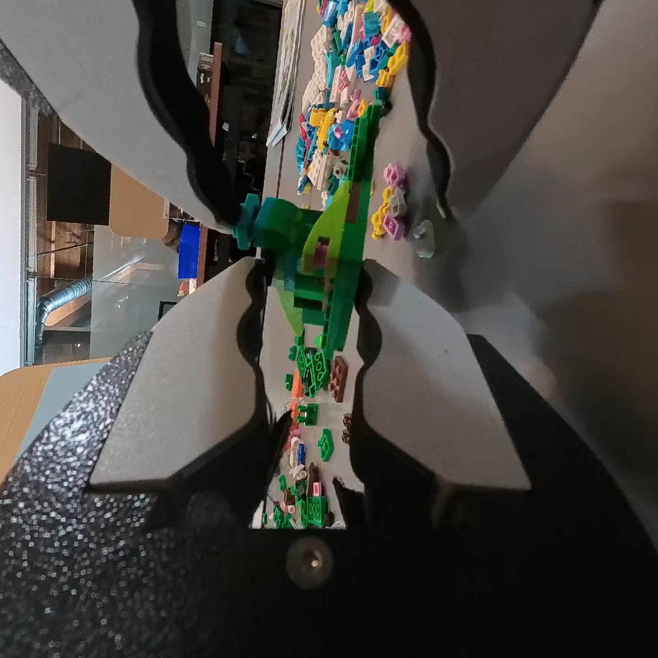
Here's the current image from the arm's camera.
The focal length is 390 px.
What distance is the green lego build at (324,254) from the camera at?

Around 107 millimetres

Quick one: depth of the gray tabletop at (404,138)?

Around 182 millimetres

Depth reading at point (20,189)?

Around 3164 millimetres

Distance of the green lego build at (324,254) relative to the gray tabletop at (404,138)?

Around 110 millimetres

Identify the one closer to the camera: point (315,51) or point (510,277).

Point (510,277)

